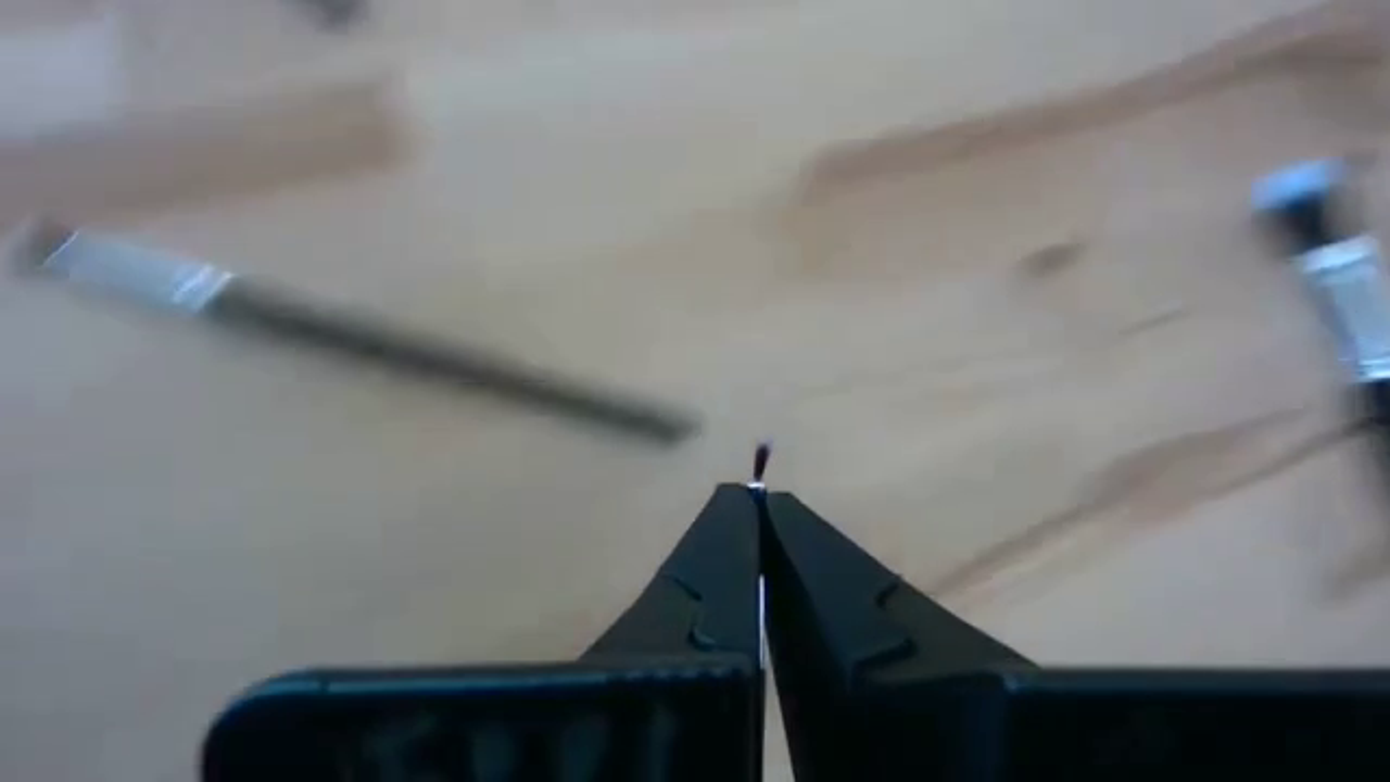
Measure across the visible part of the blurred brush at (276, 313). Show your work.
Actual size ~ 14.5 cm
Endpoints: (15, 243), (697, 426)
Apparent size = sqrt((697 - 15)**2 + (426 - 243)**2) = 706 px
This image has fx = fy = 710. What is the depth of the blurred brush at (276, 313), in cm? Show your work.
Distance from the camera = focal length * actual size / apparent size = 710 * 14.5 / 706 = 14.6 cm
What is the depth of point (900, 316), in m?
0.186
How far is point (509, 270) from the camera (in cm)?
16.3
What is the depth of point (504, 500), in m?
0.155
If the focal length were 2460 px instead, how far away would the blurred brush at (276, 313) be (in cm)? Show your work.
Distance from the camera = focal length * actual size / apparent size = 2460 * 14.5 / 706 = 50.5 cm
